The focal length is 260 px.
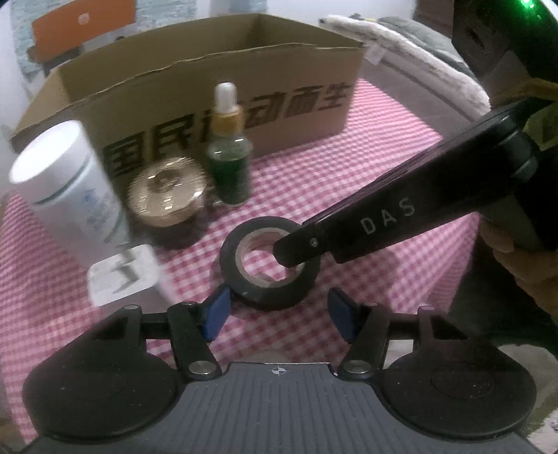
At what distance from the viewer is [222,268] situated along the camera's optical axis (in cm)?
15.4

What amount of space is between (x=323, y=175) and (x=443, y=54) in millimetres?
646

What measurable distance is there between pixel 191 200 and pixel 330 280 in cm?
10.6

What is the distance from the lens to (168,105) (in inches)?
5.93

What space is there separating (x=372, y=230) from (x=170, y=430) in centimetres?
8.2

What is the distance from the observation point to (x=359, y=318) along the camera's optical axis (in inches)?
3.94

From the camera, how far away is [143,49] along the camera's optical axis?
24.9 centimetres

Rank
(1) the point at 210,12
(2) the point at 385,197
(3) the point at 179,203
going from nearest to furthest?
(2) the point at 385,197
(3) the point at 179,203
(1) the point at 210,12

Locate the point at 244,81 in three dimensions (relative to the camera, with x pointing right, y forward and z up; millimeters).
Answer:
(-26, 169, 109)

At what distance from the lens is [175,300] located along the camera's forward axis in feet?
0.518

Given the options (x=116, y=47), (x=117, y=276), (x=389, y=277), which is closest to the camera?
(x=117, y=276)

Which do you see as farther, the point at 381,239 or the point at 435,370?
the point at 381,239

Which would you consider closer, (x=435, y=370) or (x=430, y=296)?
(x=435, y=370)

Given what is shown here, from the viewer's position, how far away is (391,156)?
26.4 cm

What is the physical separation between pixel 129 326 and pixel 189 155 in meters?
0.153

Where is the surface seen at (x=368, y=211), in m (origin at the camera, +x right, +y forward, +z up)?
(0.029, 0.083, 0.006)

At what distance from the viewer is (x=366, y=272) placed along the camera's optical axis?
0.590ft

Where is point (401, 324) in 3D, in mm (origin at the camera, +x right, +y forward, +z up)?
(44, 84, -34)

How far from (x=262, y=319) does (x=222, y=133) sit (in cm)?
12.0

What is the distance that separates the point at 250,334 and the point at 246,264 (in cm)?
4.8

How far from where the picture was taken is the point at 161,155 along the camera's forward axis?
0.179 metres

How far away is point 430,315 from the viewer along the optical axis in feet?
0.272

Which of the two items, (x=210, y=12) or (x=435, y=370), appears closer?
(x=435, y=370)
